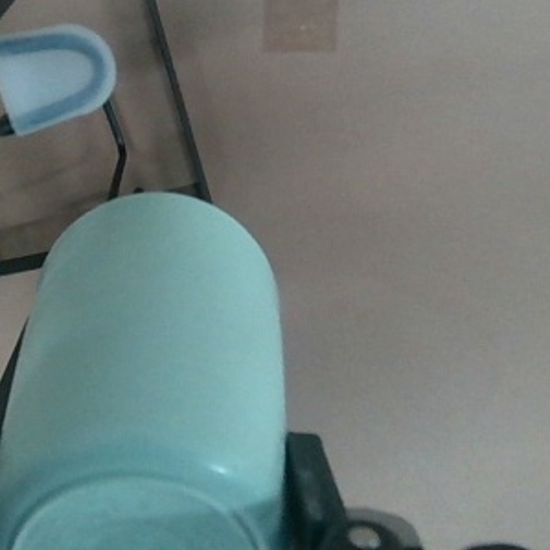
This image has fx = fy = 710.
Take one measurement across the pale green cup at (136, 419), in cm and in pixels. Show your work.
Real size ≈ 5.6 cm
Opposite edges: (6, 419), (284, 419)
Size in pixels = 284 - 6 = 278 px
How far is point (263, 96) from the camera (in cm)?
30.2
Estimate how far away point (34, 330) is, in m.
0.165
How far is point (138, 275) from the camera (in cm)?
16.3
